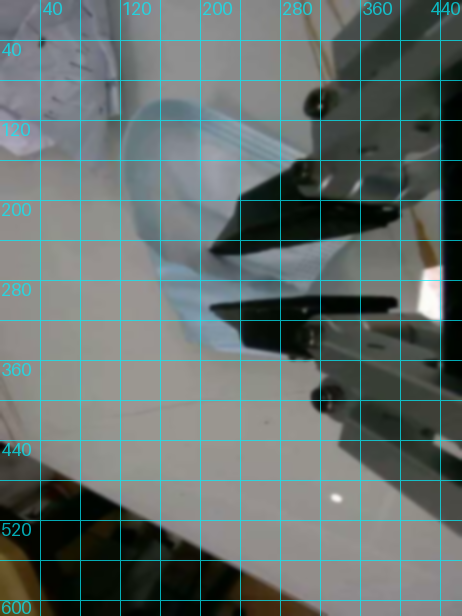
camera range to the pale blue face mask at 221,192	0.164 m.
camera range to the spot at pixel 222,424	0.217 m.
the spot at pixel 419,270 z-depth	0.135 m.
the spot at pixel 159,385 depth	0.233 m.
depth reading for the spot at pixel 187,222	0.169 m.
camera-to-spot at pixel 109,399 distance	0.266 m.
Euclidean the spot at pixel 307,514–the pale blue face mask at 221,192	0.210 m.
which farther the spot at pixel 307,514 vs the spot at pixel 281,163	The spot at pixel 307,514.
